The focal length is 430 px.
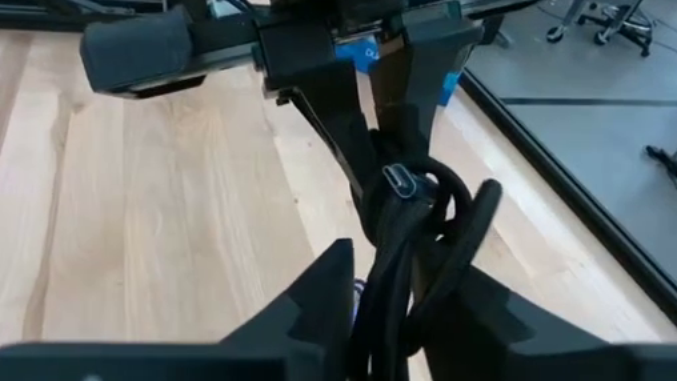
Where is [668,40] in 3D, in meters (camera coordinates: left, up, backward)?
(-2.764, 1.257, -3.582)

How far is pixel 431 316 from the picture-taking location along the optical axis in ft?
0.287

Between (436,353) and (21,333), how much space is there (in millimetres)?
279

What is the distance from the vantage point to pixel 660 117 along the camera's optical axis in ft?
8.561

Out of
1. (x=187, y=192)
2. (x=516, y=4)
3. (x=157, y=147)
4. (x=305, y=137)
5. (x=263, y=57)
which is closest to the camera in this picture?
(x=263, y=57)

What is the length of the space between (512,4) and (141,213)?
29.7 centimetres

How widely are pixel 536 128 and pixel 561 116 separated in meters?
0.271

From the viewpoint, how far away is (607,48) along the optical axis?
326.0 centimetres

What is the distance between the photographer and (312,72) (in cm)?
14.2

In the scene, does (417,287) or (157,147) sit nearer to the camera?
(417,287)

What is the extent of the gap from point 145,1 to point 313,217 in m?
0.391

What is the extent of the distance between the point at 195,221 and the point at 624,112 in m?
2.901

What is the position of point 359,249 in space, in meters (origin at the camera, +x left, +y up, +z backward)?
(-0.017, -0.049, -0.363)

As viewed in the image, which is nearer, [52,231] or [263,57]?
[263,57]

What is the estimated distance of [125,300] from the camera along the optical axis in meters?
0.289

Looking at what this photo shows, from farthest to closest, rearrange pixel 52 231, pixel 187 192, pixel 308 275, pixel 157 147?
pixel 157 147 → pixel 187 192 → pixel 52 231 → pixel 308 275

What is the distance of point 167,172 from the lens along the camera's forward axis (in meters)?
0.378

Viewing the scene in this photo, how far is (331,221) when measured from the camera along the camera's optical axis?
379 millimetres

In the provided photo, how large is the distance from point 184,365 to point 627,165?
8.357 feet

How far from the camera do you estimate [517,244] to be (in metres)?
0.410

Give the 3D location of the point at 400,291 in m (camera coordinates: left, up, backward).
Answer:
(-0.014, -0.023, -0.098)

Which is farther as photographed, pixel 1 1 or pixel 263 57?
pixel 1 1

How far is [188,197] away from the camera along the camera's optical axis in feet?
1.190
